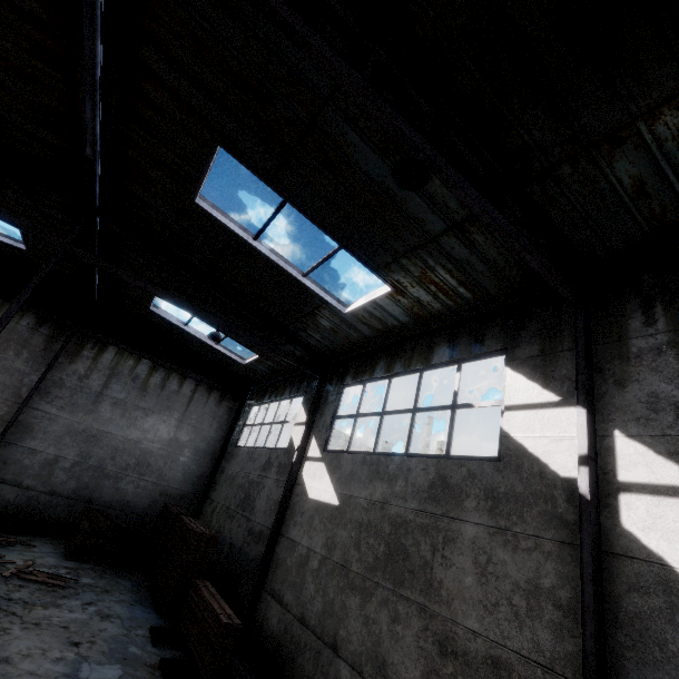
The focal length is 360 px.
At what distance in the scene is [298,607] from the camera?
8.04m

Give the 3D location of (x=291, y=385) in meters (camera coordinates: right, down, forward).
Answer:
(-1.94, 1.85, 14.44)

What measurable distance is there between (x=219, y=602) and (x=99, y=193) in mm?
10035

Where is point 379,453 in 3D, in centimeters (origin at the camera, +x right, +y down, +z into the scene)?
(93, 264, 827)

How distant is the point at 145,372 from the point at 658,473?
57.7 feet

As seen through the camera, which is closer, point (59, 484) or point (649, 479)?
point (649, 479)

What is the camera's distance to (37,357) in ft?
47.4

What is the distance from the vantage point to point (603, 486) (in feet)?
14.5

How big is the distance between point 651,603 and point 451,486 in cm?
286

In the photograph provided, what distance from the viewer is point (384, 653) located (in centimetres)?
584

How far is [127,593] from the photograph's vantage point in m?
9.98

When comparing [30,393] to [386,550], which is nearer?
[386,550]

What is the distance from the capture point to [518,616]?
4.56m

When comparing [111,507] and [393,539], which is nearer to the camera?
[393,539]

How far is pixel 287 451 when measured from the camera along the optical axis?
472 inches

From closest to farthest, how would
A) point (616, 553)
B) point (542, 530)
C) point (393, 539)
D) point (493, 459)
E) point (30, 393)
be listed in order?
point (616, 553)
point (542, 530)
point (493, 459)
point (393, 539)
point (30, 393)

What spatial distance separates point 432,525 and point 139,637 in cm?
693

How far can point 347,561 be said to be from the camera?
24.4 ft

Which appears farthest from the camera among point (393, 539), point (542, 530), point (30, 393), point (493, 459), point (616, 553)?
point (30, 393)

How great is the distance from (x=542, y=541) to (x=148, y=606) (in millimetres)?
10132

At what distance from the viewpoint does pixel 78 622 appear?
7679 millimetres

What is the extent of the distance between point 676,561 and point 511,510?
184 cm

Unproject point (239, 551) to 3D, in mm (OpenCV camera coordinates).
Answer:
(-3169, 6767, 11518)
